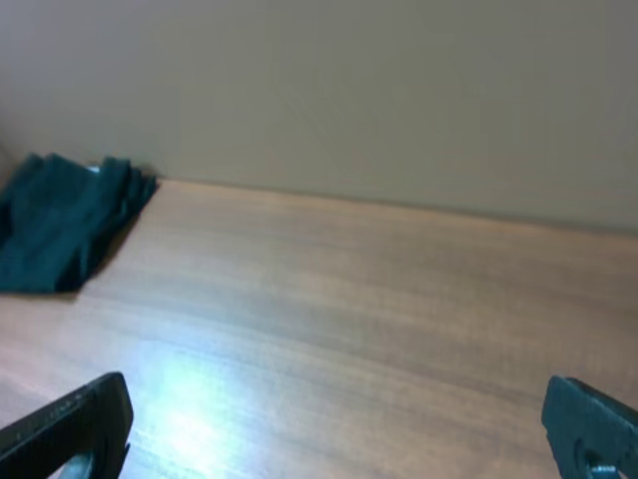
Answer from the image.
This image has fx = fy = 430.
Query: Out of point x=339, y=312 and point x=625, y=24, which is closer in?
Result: Point x=625, y=24.
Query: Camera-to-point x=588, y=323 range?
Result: About 41.2 centimeters.
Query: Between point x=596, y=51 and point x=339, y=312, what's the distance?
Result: About 35.2 centimeters.
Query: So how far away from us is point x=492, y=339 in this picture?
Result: About 42.5 centimeters.
